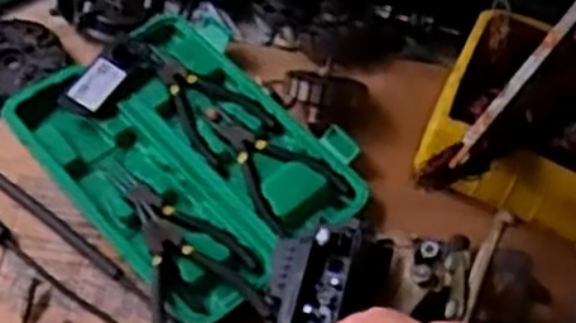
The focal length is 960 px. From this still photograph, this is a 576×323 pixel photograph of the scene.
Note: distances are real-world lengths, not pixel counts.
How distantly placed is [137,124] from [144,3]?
16.6 centimetres

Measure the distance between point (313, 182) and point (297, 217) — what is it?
0.038 m

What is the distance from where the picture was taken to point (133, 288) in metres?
0.841

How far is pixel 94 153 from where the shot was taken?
0.912m

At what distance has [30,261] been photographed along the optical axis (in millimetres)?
858

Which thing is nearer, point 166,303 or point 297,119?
point 166,303

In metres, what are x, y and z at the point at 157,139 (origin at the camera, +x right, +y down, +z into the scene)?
(-0.125, -0.021, 0.926)

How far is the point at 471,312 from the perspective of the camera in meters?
0.770

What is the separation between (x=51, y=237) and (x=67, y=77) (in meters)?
0.171

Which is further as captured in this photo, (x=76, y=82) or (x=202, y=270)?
(x=76, y=82)

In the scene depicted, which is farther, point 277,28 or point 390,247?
point 277,28

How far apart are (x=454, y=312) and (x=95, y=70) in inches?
16.29

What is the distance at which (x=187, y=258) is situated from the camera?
32.87 inches

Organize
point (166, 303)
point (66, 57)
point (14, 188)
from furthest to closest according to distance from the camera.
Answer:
point (66, 57), point (14, 188), point (166, 303)

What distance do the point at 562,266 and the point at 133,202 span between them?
39.7 centimetres

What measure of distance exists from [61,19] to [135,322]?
38.0 cm

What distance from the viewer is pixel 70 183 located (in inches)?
35.15

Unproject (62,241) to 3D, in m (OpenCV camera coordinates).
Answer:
(-0.201, 0.072, 0.870)

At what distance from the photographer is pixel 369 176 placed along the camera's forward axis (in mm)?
913

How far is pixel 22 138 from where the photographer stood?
911mm

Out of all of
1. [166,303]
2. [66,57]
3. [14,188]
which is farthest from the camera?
[66,57]

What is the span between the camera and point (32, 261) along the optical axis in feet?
2.814

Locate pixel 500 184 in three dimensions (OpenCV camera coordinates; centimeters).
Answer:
(19.0, 2.1, 85.8)
